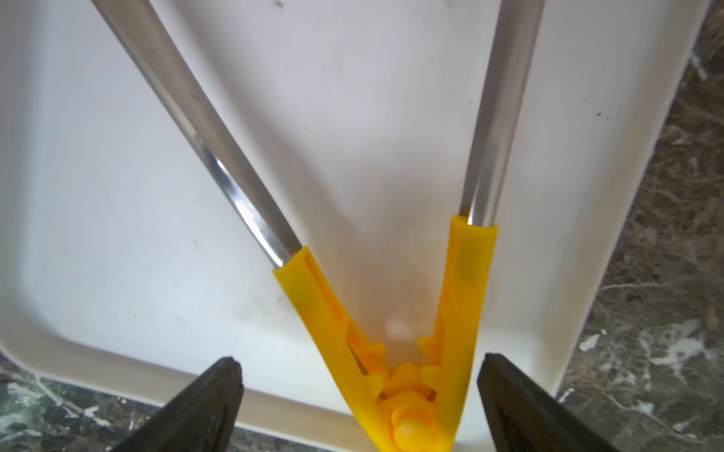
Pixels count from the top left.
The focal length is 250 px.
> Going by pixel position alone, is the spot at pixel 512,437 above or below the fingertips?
Below
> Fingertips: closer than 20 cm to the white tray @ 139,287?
Yes
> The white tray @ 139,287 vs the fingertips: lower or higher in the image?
Higher
